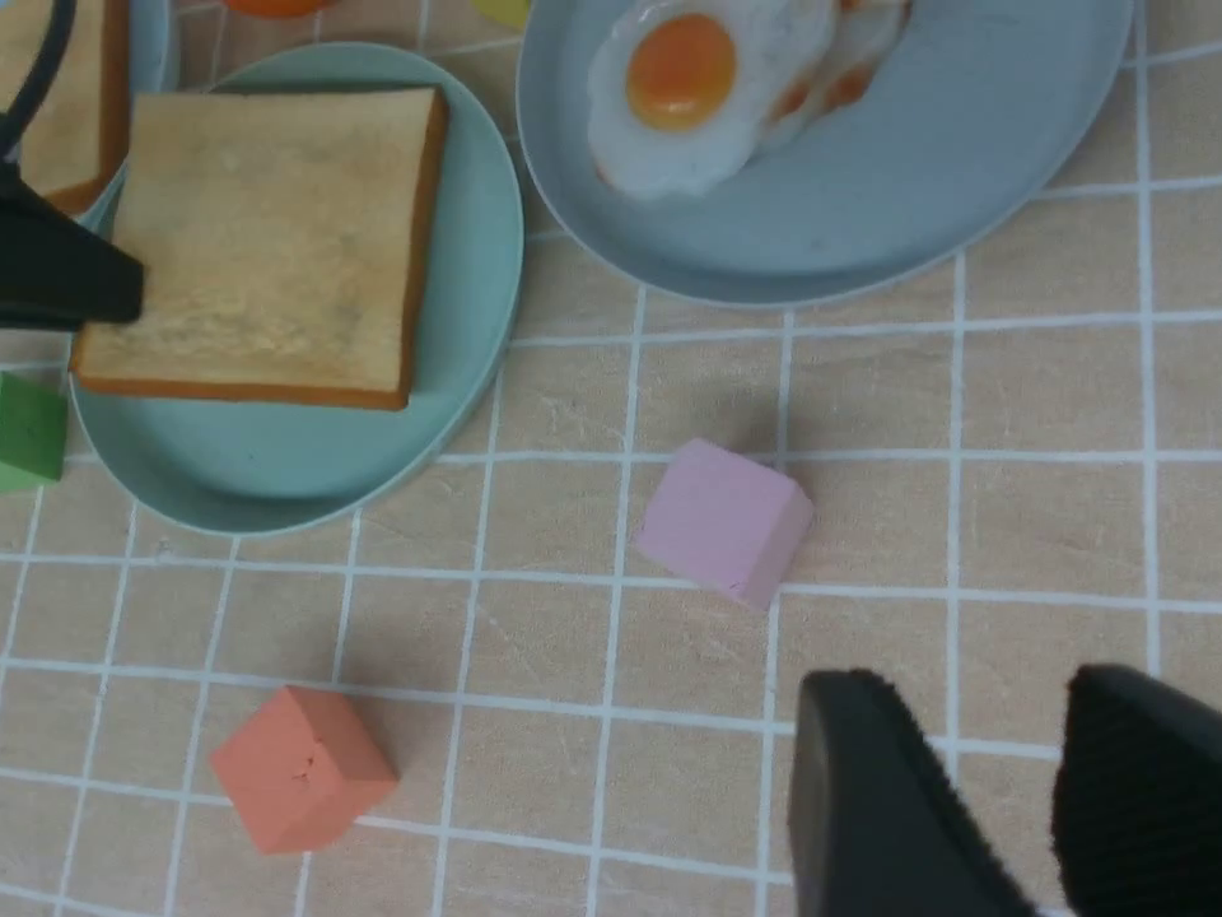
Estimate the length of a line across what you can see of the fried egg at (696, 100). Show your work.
Real size ≈ 7.2 cm
Edges: (589, 100), (806, 100)
Apparent size = 806 - 589 = 217 px
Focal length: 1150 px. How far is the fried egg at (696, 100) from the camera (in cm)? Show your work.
Distance = focal length * real size / apparent size = 1150 * 7.2 / 217 = 38.2 cm
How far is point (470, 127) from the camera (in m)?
0.40
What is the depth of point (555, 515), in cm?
36.9
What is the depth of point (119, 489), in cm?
44.1
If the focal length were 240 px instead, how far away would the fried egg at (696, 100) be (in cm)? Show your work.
Distance = focal length * real size / apparent size = 240 * 7.2 / 217 = 8.0 cm
